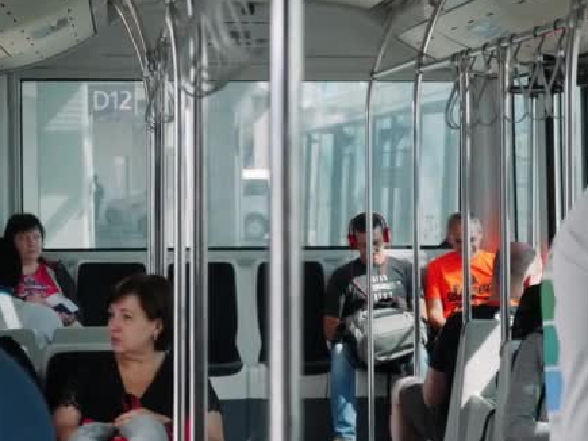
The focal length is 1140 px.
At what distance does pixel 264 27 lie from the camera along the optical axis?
41.1 inches

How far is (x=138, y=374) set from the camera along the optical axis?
3040mm

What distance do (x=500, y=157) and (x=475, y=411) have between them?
856 mm

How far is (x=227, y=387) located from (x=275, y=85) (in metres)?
5.88

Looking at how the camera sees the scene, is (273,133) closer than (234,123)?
Yes

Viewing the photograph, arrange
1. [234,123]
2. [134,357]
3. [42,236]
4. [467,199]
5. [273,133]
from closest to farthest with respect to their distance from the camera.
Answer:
[273,133], [134,357], [467,199], [42,236], [234,123]

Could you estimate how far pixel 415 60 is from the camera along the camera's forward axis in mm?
4330

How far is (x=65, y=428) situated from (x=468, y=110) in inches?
73.1

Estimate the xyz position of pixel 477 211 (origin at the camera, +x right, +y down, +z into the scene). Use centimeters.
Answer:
(111, -5, 686)

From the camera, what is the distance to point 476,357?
387 centimetres

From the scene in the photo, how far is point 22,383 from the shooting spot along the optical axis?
4.25ft

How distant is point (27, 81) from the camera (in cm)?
691

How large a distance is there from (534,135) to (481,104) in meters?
1.10

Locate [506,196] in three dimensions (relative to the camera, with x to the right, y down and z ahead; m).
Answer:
(0.70, -0.08, 3.73)

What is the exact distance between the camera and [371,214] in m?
4.76

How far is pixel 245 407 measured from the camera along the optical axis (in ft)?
21.6

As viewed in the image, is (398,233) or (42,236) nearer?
(42,236)

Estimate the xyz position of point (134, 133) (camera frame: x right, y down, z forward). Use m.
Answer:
(-0.98, -0.54, 7.05)

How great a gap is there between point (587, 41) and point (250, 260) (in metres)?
2.85

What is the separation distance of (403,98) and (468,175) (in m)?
3.05

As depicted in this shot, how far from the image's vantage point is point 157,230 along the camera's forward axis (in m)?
4.54

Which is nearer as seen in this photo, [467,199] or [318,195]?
[467,199]

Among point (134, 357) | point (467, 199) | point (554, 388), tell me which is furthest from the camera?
point (467, 199)
